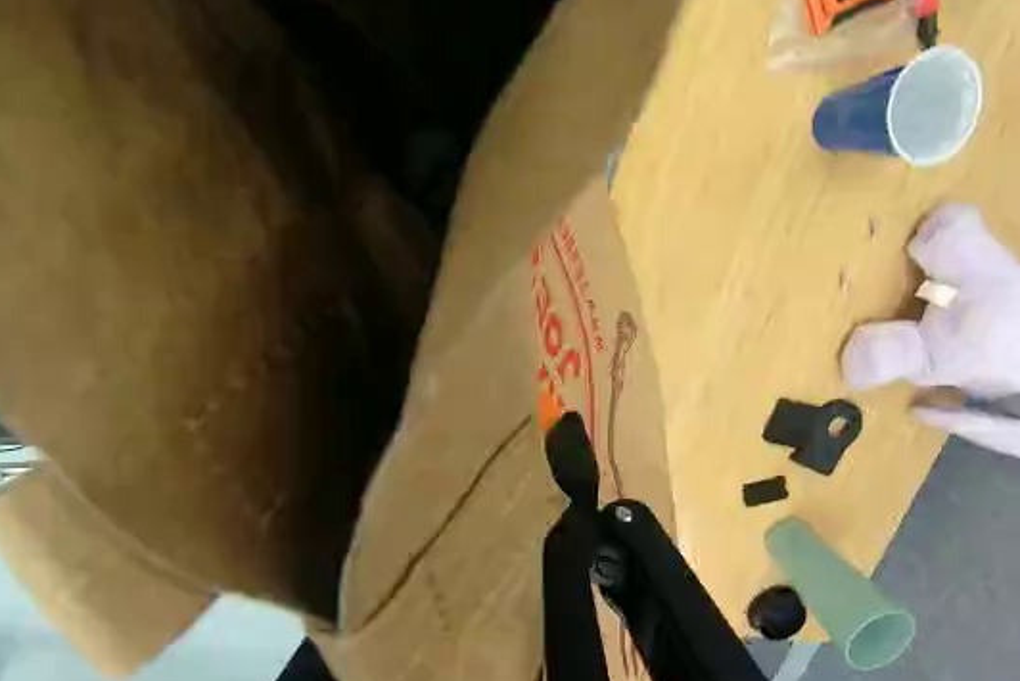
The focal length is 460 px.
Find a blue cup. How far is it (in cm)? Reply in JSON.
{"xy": [884, 108], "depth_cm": 39.2}
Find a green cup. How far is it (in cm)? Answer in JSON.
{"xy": [836, 597], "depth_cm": 53.0}
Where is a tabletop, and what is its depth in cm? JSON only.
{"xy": [731, 213], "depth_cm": 51.0}
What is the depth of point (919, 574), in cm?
67.3
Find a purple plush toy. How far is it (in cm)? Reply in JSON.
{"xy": [990, 328], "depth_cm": 45.8}
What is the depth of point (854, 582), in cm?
53.6
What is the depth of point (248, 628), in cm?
148.2
